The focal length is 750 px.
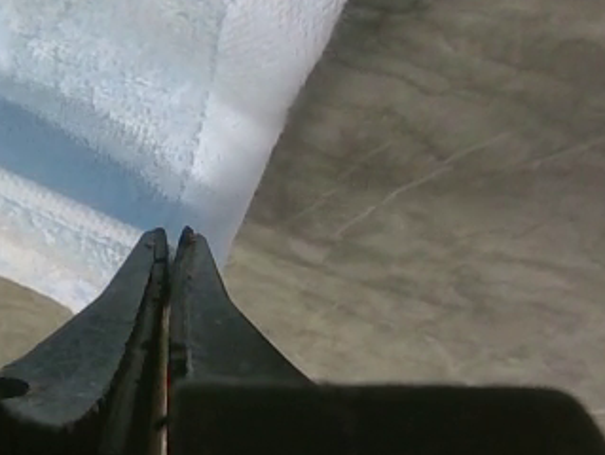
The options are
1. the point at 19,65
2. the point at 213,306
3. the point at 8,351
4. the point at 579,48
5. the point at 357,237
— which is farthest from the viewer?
the point at 8,351

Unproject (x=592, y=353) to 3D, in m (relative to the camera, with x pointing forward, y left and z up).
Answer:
(0.196, -0.070, -0.030)

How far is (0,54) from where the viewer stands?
0.518 feet

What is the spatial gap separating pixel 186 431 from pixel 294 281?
16.5 cm

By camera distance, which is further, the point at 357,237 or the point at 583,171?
the point at 357,237

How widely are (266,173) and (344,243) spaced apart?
0.03m

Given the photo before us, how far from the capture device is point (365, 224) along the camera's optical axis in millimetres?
177

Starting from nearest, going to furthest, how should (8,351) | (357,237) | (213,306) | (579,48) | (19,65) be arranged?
(213,306) → (579,48) → (19,65) → (357,237) → (8,351)

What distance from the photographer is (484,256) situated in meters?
0.18

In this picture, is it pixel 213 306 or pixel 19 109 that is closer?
pixel 213 306

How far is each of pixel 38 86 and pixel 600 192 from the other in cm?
12.2

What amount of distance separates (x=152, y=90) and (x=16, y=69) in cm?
3.3

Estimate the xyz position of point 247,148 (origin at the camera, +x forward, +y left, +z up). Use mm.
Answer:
(164, 12, 17)

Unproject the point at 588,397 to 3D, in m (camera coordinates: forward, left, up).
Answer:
(0.209, -0.073, -0.043)

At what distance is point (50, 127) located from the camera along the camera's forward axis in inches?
6.76

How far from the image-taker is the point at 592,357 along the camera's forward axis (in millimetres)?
197

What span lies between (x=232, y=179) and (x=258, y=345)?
8.5 centimetres

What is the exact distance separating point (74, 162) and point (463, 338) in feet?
0.36

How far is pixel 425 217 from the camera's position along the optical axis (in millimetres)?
171

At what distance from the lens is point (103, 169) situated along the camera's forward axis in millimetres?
177

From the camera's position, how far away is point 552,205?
0.16 metres

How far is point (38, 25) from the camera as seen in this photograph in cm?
15.0

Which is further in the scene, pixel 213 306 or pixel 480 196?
pixel 480 196
